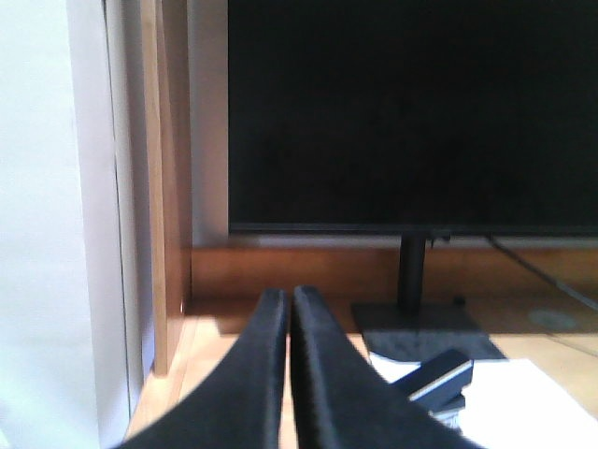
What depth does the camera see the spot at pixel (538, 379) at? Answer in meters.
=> It's 0.538 meters away.
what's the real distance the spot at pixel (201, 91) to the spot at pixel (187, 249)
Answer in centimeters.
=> roughly 23.7 centimeters
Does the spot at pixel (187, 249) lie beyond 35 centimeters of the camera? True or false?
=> True.
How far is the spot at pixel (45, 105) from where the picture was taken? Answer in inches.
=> The camera is 17.9 inches from the spot at pixel (45, 105).
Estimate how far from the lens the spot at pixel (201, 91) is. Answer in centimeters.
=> It's 69.3 centimeters away.
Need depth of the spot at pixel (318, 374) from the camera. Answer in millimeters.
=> 77 millimeters or so.
